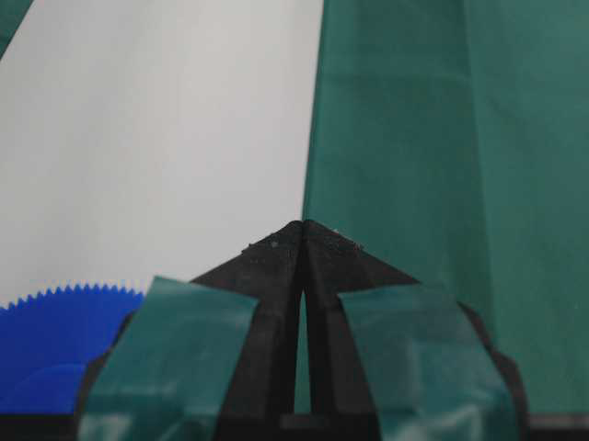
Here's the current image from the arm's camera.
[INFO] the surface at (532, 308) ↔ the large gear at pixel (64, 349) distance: 0.232 metres.
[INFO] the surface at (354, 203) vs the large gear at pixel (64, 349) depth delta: 0.068 metres.
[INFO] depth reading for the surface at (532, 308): 0.303 metres.
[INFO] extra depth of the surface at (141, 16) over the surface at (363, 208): 0.075 metres.
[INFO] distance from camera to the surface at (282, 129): 0.357 metres.
